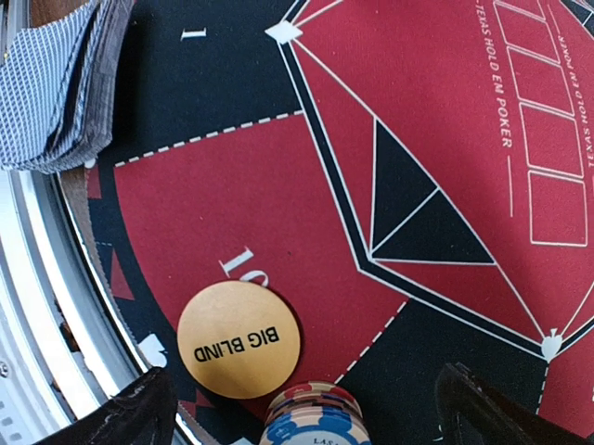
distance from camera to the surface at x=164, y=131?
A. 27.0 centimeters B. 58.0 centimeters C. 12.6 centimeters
C.
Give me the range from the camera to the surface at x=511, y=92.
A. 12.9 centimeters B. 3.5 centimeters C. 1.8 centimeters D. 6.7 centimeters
A.
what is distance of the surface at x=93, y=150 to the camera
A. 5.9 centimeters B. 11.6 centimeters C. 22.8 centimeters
B.
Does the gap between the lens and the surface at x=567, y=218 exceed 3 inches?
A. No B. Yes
B.
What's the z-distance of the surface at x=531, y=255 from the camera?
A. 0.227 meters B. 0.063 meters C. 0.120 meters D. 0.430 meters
C.
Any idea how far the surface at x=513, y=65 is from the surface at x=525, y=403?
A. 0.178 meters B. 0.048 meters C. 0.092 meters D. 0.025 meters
A.
